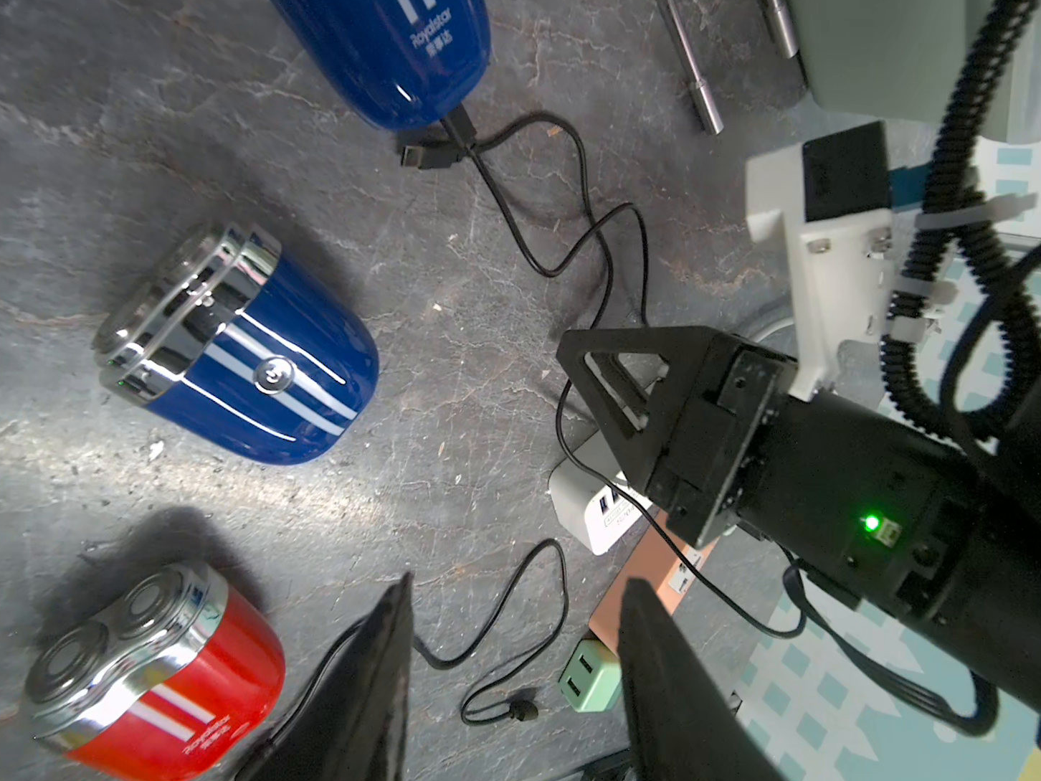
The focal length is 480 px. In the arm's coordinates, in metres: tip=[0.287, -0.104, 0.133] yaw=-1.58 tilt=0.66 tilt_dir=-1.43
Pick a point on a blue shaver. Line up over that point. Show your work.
Blue shaver: pixel (378, 1)
Where the gripper would land: (349, 425)
Gap right in the picture: about 0.020 m
Gap up in the picture: about 0.114 m
Picture right, in the arm's axes = (cos(yaw), sin(yaw)) = (cos(-1.58), sin(-1.58)) = (-0.009, -1.000)
Picture up, in the arm's axes = (-sin(yaw), cos(yaw)) = (1.000, -0.009)
Move = gap right * picture right + gap up * picture up = 0.020 * (-0.009, -1.000) + 0.114 * (1.000, -0.009) = (0.114, -0.021) m
Target = tip + move = (0.287, -0.104) + (0.114, -0.021) = (0.401, -0.125) m
Distance to move = sqrt(0.114^2 + (-0.021)^2) = 0.116 m
Lined up before moving (within 0.02 m)? 0.116 >= 0.02, so no
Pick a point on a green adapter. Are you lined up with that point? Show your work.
Green adapter: pixel (588, 683)
Where the gripper would land: (349, 425)
Gap right in the picture: about 0.147 m
Gap up in the picture: about -0.259 m
Picture right, in the arm's axes = (cos(yaw), sin(yaw)) = (cos(-1.58), sin(-1.58)) = (-0.009, -1.000)
Picture up, in the arm's axes = (-sin(yaw), cos(yaw)) = (1.000, -0.009)
Move = gap right * picture right + gap up * picture up = 0.147 * (-0.009, -1.000) + (-0.259) * (1.000, -0.009) = (-0.260, -0.145) m
Target = tip + move = (0.287, -0.104) + (-0.260, -0.145) = (0.027, -0.249) m
Distance to move = sqrt((-0.260)^2 + (-0.145)^2) = 0.298 m
Lined up (within 0.02 m)? 0.298 >= 0.02, so no
